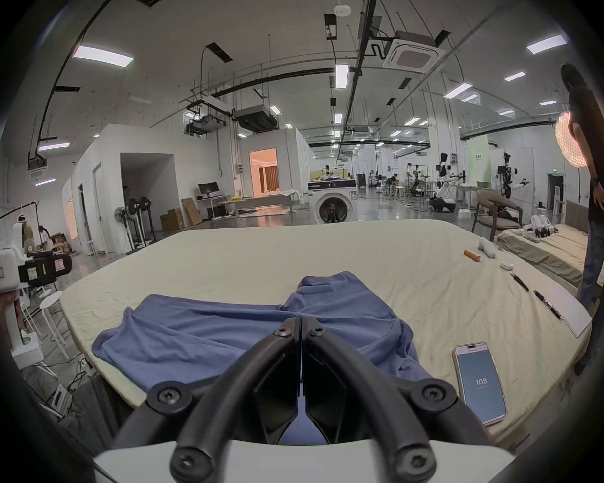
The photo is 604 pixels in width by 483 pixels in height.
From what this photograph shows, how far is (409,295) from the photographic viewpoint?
0.381 metres

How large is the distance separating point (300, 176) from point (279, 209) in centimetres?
164.1

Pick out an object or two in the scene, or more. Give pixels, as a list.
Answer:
- phone [478,382]
- paper [568,309]

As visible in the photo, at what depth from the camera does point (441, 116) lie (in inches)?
178.51

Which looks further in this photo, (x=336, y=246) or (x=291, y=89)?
(x=291, y=89)

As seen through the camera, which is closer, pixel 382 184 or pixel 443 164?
pixel 443 164

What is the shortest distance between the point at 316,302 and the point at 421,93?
8895mm

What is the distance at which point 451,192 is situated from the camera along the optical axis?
406.7 cm

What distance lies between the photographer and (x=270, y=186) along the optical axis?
24.227ft

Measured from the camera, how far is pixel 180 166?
4.756 m

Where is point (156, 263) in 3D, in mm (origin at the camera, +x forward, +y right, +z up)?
(705, -688, -109)

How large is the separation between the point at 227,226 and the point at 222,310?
4725 millimetres

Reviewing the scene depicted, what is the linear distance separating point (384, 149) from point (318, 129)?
341.9 centimetres

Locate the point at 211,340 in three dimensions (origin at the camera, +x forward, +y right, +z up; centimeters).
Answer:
(30.8, -17.8, -19.7)

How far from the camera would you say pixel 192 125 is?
192.05 inches

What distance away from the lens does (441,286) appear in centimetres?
38.3

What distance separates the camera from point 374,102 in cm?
718.0

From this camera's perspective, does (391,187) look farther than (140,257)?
Yes
